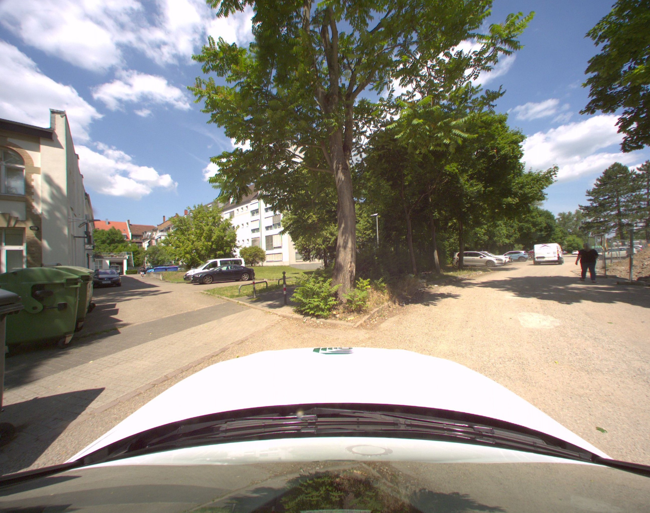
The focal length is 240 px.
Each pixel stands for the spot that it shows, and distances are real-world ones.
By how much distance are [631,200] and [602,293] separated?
58455 mm

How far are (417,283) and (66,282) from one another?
1008cm

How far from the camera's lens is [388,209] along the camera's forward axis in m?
11.2

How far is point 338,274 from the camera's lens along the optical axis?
243 inches

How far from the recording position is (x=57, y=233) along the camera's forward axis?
11.4 m

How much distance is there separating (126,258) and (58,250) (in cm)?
5676

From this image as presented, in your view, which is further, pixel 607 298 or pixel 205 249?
pixel 205 249

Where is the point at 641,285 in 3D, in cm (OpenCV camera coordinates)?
(1070, 104, 835)

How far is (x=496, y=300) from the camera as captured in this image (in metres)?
7.19

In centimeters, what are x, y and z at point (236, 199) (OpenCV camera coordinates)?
(-306, -180, 799)

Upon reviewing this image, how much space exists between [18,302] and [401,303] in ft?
23.1

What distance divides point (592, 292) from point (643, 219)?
56.7 m

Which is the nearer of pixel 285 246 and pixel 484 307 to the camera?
pixel 484 307

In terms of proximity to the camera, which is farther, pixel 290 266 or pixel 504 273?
pixel 290 266

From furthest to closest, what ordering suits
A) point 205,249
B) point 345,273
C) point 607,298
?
point 205,249, point 607,298, point 345,273

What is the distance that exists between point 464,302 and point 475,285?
4260 millimetres

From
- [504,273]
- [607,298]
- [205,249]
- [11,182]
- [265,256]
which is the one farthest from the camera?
[265,256]

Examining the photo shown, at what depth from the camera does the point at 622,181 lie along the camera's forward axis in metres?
45.2

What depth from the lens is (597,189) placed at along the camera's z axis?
1981 inches

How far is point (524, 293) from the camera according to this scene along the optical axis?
26.5 ft

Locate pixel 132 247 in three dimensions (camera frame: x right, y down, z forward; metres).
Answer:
(-54.39, -1.97, 67.03)

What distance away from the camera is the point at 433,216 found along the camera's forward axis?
15956 millimetres

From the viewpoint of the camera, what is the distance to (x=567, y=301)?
6553 millimetres
